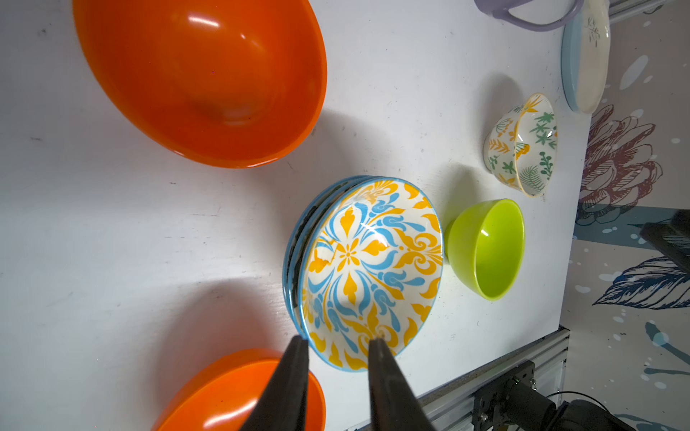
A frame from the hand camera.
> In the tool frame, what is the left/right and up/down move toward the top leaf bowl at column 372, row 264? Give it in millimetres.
Right by 27 mm and down by 45 mm.
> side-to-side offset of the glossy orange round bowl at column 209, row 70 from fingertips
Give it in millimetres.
Left by 84 mm.
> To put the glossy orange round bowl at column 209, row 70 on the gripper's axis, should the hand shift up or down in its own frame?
Up.
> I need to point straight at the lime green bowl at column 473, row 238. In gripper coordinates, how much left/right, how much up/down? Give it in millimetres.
Right by 139 mm and down by 51 mm.
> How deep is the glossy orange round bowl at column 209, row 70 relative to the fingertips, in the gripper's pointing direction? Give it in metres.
0.115 m.
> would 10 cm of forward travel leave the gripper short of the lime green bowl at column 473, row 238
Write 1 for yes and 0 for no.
1
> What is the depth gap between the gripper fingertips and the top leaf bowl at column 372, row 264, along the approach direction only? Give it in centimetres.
10.5 cm.
